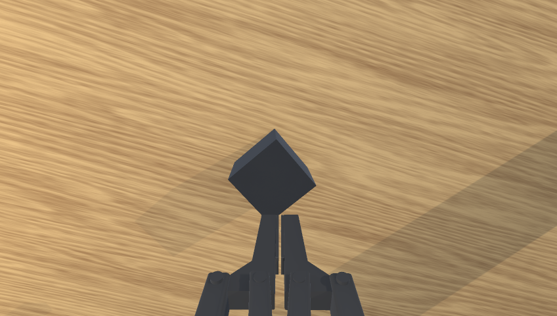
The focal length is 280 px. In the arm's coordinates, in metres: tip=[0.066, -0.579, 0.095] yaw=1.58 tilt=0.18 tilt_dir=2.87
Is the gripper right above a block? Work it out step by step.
Block: at (271, 175)
Going straight down, the gripper lands at: (276, 182)
Gap right in the picture ≈ -0.003 m
Gap up in the picture ≈ 0.005 m
Picture right, in the arm's axes = (cos(yaw), sin(yaw)) = (cos(1.58), sin(1.58)) = (-0.009, 1.000)
Picture up, in the arm's axes = (-sin(yaw), cos(yaw)) = (-1.000, -0.009)
Move = gap right * picture right + gap up * picture up = -0.003 * (-0.009, 1.000) + 0.005 * (-1.000, -0.009) = (-0.005, -0.003) m
Goal = tip + move = (0.066, -0.579) + (-0.005, -0.003) = (0.061, -0.582) m
Length of the move = sqrt((-0.005)^2 + (-0.003)^2) = 0.006 m
Lined up (within 0.02 m)? 0.006 < 0.02, so yes
